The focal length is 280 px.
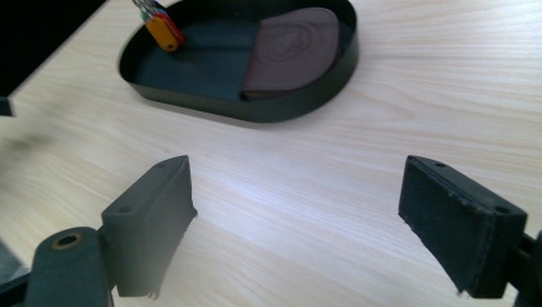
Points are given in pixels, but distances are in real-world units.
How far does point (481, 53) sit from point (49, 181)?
443 millimetres

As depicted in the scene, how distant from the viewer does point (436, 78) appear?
0.219 metres

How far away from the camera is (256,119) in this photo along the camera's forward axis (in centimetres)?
25.0

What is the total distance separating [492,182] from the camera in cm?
16.8

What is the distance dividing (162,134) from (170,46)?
0.137 meters

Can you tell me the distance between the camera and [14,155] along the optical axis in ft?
1.207

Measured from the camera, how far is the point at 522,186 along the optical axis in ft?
0.534

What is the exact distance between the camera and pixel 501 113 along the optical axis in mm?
188

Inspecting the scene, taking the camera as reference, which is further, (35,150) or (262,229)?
(35,150)

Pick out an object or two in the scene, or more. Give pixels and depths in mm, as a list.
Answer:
- tags [159, 28]: 334 mm
- wallet [294, 47]: 249 mm

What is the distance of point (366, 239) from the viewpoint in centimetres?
17.5

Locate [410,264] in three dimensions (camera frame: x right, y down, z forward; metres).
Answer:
(0.082, 0.065, 0.161)

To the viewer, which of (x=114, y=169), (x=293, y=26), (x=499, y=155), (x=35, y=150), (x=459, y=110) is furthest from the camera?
(x=35, y=150)

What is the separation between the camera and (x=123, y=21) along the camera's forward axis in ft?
1.560

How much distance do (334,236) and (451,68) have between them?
6.40 inches

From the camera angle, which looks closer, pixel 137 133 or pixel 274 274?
pixel 274 274

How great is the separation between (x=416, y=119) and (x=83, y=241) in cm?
21.3

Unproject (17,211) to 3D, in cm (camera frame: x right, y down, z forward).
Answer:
(-27.9, 6.5, 30.4)
